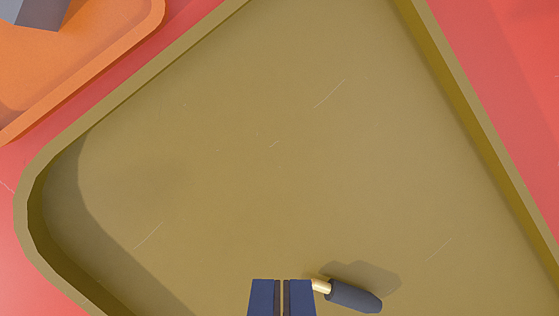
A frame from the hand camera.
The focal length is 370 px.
From the fingertips, the distance to the tray at [66, 54] comes to 4.8 inches.
Ignoring sideways offset, the point at [129, 95] is ahead of the fingertips along the gripper's axis by 2.5 inches.
Measured against the claw, the plug at [348, 295] lies right.
The left-right offset of the point at [380, 139] with respect to the end effector is 1.8 inches right.
The tray at [290, 174] sits 2.9 inches from the gripper's fingertips.
Distance from the fingertips to the point at [300, 245]: 3.1 inches.
Along the gripper's pointing direction, the plug at [348, 295] lies ahead of the fingertips by 1.6 inches.
The camera is separated from the point at [380, 139] by 6.8 inches.
